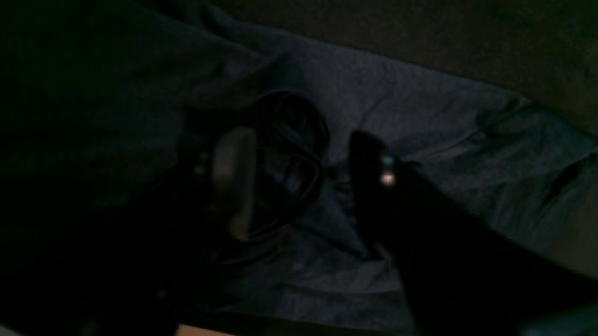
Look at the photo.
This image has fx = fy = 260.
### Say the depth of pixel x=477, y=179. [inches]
6.2 inches

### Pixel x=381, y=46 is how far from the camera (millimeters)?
141 millimeters

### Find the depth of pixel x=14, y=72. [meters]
0.130 meters

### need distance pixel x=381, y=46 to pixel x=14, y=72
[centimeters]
19.5 centimeters

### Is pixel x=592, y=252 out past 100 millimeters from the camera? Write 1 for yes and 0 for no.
1

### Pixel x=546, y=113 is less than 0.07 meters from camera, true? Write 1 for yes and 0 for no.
0

